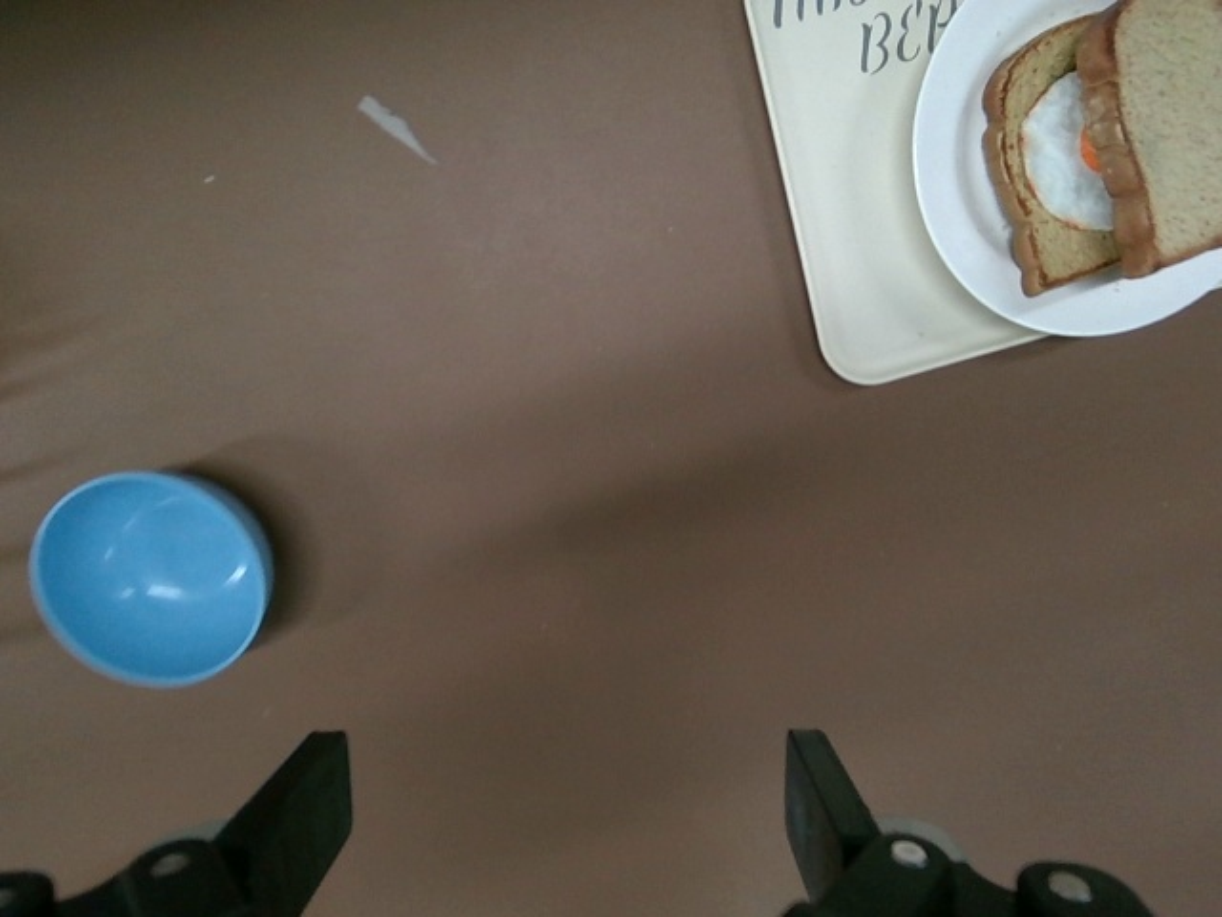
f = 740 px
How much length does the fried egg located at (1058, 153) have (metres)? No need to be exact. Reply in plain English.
A ruler laid along the fried egg located at (1058, 153) would read about 0.08 m.
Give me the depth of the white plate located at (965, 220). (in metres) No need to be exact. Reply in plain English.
From where the picture was taken, the white plate located at (965, 220) is about 0.45 m away.
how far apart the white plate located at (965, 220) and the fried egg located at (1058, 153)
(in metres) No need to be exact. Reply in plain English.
Straight-line distance, the white plate located at (965, 220) to the fried egg located at (1058, 153): 0.06 m.
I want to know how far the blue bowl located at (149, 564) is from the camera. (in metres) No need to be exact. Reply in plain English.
From the look of it, the blue bowl located at (149, 564) is 0.47 m from the camera.
